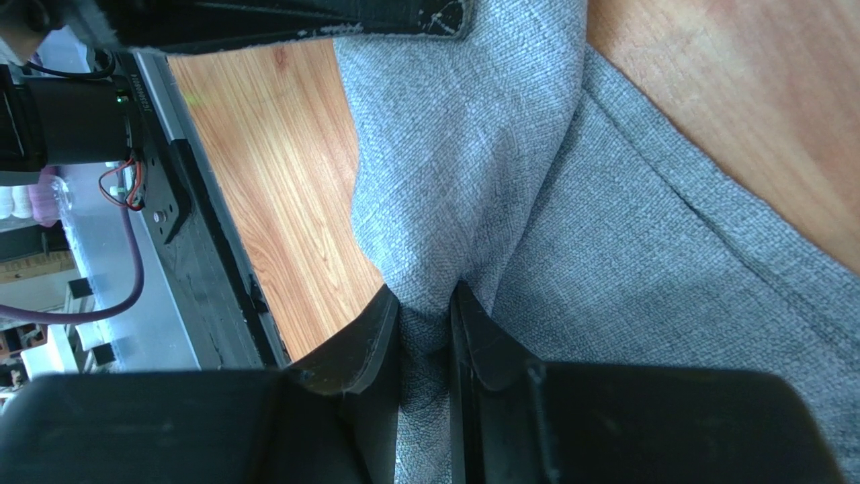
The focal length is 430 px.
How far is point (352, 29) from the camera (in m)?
0.105
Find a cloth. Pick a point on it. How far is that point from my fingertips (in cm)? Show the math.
Where the fingertips would meet: pixel (422, 290), depth ≈ 14.9 cm
Cloth: pixel (539, 193), depth ≈ 12.4 cm
Forward = object depth - fingertip depth = 12.4 - 14.9 = -2.5 cm
Right of the fingertips ≈ 3.3 cm
Down from the fingertips ≈ -3.0 cm
Straight-line distance = sqrt(forward^2 + right^2 + down^2) = sqrt((-2.5)^2 + 3.3^2 + (-3.0)^2) = 5.1 cm
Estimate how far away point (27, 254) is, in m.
2.898
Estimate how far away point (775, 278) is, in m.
0.095
